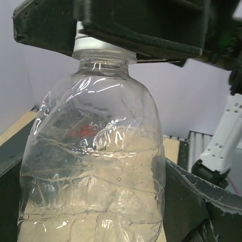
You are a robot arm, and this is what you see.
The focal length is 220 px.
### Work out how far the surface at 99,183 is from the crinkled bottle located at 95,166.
0.8 centimetres or so.

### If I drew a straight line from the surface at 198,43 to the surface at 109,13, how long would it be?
5.7 centimetres

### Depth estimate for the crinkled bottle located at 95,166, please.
The depth is 9.2 centimetres.

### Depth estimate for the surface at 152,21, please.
Looks like 8.9 centimetres.

